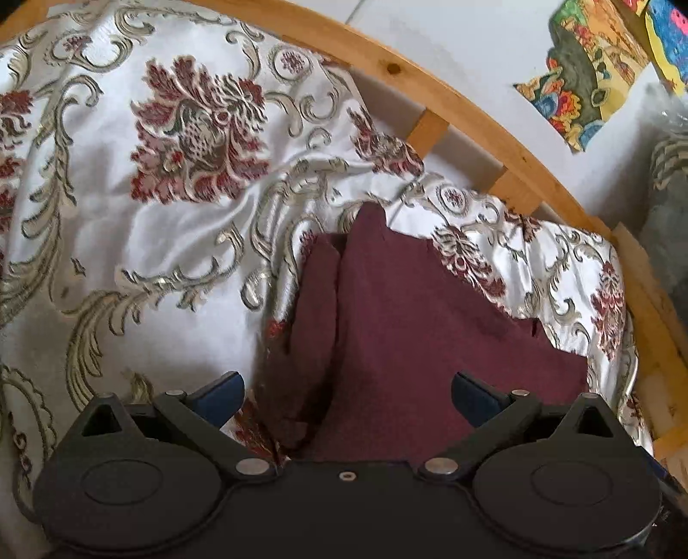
What's the spatial distance between the surface at x=308, y=90 and the wall near x=494, y=75?
1. 0.170m
2. 0.358m
Answer:
2
Tell me the distance between the surface at x=559, y=377 and the surface at x=438, y=109.
1. 0.838m
2. 0.443m
Answer:
2
Say which is more distant from the camera: the surface at x=308, y=90 or the wall near x=494, y=75.
1. the wall near x=494, y=75
2. the surface at x=308, y=90
Answer:
1
